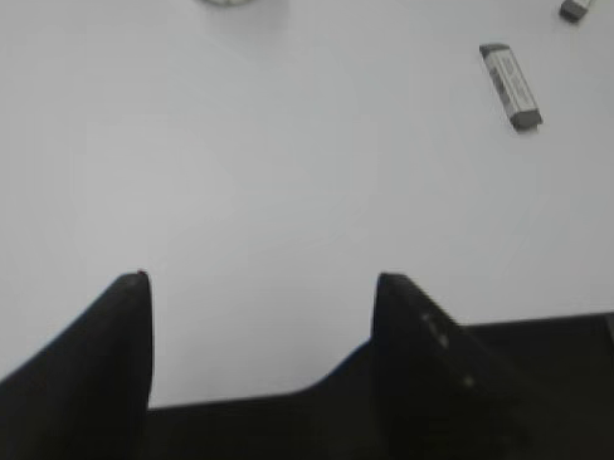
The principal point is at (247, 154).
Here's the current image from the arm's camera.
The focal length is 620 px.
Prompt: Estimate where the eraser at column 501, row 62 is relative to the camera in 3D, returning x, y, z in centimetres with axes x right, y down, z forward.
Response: 16.4, -5.8, 40.3

